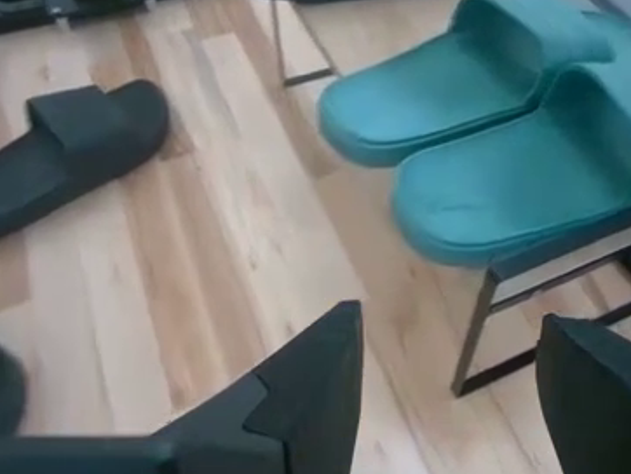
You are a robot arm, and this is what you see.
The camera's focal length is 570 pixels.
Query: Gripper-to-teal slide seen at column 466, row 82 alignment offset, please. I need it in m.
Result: Needs 0.039 meters to the right and 0.007 meters up to point at the teal slide seen at column 466, row 82.
